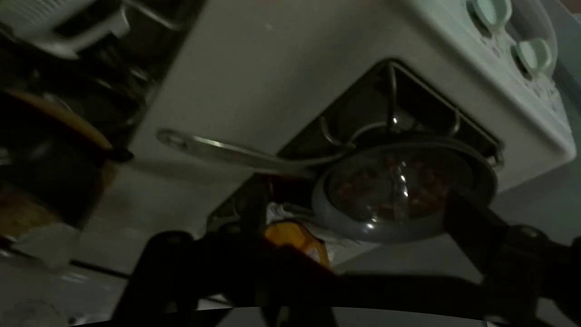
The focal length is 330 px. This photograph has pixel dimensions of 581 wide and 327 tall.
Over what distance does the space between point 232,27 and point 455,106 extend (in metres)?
0.255

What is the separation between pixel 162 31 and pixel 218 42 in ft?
0.176

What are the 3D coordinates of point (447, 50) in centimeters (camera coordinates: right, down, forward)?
(15.1, -11.1, 32.4)

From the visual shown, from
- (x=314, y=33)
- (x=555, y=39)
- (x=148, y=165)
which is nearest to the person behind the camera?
(x=314, y=33)

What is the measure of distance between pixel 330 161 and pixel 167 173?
11.08 inches

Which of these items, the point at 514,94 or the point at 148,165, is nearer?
the point at 514,94

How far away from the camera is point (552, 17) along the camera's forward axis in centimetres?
42.1

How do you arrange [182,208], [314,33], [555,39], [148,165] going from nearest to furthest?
[314,33], [555,39], [148,165], [182,208]

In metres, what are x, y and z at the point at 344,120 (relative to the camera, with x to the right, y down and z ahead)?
(0.063, -0.054, 0.405)

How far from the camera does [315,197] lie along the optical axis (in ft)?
1.292

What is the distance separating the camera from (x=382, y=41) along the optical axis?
323 mm

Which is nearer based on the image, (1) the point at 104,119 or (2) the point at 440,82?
(2) the point at 440,82

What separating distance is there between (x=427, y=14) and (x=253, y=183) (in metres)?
0.312

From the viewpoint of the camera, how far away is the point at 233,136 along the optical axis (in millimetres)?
435

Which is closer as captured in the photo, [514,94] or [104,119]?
[514,94]

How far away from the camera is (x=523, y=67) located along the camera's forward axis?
15.10 inches

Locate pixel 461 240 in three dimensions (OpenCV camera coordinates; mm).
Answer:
(74, 33, 145)

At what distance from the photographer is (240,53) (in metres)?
0.343

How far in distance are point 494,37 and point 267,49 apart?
244 millimetres

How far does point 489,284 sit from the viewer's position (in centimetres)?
8.3

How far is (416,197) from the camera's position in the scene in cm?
42.6

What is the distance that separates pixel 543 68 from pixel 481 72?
0.099 m

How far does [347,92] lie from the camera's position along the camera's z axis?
37.2 cm
